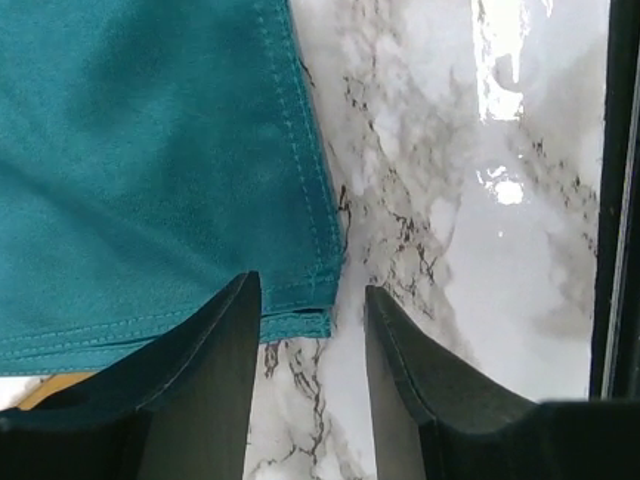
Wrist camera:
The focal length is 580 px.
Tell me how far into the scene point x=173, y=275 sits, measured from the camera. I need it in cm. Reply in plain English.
I'd say 17.4 cm.
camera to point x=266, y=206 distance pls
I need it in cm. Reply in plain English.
It's 16.2 cm away.
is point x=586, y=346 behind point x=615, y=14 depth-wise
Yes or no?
Yes
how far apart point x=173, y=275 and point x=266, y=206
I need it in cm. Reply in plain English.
Roughly 3.7 cm.
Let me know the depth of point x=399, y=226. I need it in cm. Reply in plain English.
Roughly 16.6 cm from the viewpoint.
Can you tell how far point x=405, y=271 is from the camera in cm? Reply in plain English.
17.2 cm from the camera.
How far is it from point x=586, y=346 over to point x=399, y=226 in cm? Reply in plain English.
My estimate is 7.2 cm.
